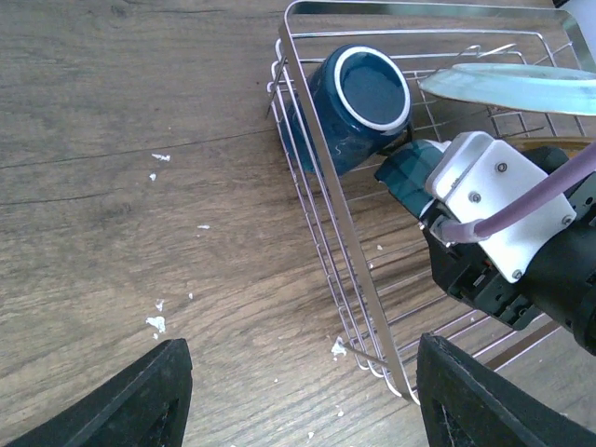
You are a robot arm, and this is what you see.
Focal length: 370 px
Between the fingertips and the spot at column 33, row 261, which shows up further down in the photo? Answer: the fingertips
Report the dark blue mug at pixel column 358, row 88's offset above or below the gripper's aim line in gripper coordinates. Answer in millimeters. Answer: up: 50 mm
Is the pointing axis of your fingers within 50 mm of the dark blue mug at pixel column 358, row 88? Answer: nope
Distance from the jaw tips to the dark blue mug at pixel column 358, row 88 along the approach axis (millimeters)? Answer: 221 mm
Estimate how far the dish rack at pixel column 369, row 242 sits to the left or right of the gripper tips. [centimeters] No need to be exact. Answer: right: 7 cm
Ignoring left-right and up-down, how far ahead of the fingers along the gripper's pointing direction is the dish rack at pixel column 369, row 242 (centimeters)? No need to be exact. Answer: 27 cm
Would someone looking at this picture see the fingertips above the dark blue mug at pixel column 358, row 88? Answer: nope
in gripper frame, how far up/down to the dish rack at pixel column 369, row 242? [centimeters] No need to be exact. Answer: down: 10 cm
